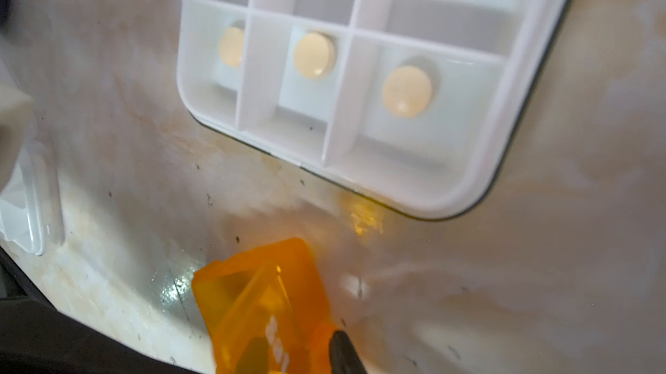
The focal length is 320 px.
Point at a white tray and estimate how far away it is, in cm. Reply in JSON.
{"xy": [472, 28], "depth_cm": 7.2}
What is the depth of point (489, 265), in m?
0.083
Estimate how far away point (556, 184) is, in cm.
7.2
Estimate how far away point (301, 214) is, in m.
0.111
